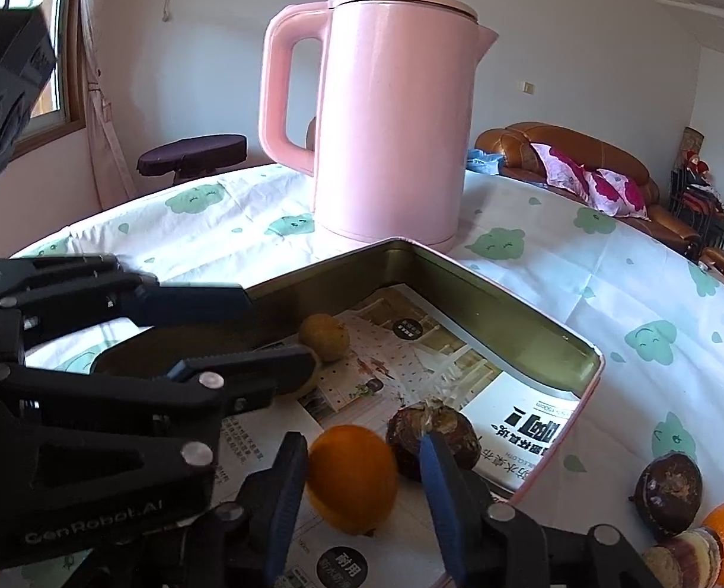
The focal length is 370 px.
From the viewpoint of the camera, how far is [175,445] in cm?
6.6

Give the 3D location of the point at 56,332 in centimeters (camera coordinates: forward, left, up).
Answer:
(9.6, 10.9, -0.9)

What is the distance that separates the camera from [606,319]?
26.3 centimetres

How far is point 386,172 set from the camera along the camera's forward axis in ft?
0.909

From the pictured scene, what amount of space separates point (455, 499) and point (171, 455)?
0.217 ft

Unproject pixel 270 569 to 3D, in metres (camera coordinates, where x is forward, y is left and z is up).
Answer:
(0.058, 0.020, -0.056)

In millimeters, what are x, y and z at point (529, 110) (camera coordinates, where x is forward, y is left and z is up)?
(2388, -1284, 1489)

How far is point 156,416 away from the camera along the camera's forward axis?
73 mm

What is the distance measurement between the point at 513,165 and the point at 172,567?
8.298 feet

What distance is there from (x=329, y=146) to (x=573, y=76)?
3160mm

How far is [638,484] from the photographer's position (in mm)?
124

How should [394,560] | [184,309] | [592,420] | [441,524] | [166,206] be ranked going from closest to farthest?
1. [441,524]
2. [394,560]
3. [184,309]
4. [592,420]
5. [166,206]

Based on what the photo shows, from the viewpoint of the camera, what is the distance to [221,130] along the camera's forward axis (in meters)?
2.008

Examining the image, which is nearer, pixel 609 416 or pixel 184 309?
pixel 184 309

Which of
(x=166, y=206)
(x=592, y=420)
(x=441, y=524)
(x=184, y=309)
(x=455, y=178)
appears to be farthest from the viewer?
(x=166, y=206)

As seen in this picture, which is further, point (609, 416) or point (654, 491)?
point (609, 416)

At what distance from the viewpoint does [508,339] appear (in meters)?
0.199

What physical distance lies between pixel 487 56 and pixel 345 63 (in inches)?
102.59

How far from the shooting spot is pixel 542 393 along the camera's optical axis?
18.3 centimetres

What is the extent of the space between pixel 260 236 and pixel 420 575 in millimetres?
298

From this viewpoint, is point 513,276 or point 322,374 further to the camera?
point 513,276

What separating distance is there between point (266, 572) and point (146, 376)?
127 millimetres

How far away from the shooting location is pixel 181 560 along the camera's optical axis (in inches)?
2.18
